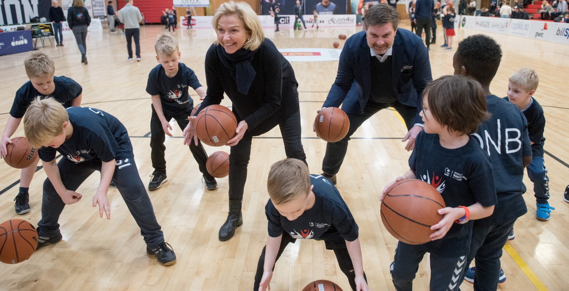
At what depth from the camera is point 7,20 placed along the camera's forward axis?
56.0ft

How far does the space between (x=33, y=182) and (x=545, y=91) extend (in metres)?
8.68

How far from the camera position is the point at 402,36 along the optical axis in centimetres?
308

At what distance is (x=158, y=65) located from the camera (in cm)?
387

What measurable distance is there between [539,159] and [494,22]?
19205 mm

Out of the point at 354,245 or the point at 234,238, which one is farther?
the point at 234,238

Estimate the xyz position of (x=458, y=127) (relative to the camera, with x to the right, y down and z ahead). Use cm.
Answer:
(77, -8, 176)

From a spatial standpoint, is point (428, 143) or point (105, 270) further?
point (105, 270)

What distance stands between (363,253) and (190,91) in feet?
19.4

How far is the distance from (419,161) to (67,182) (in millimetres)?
2470

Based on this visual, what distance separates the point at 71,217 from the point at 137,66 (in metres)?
8.28

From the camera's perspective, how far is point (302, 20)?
883 inches

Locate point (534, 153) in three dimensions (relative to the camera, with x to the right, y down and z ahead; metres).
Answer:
(2.06, 0.06, 3.28)

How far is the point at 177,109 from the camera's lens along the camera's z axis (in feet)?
13.0

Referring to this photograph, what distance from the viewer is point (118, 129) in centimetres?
293

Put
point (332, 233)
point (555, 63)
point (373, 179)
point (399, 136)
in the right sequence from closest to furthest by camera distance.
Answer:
point (332, 233) < point (373, 179) < point (399, 136) < point (555, 63)

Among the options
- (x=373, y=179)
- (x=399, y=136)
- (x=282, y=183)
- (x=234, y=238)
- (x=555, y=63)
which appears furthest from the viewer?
(x=555, y=63)

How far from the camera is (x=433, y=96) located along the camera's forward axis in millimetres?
1783

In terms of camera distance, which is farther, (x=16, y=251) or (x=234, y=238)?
(x=234, y=238)

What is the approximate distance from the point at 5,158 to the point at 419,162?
334 centimetres

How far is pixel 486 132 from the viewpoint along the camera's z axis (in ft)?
6.55

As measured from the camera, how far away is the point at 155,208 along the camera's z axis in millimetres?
3827

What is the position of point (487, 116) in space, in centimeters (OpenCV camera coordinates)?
(92, -13, 179)
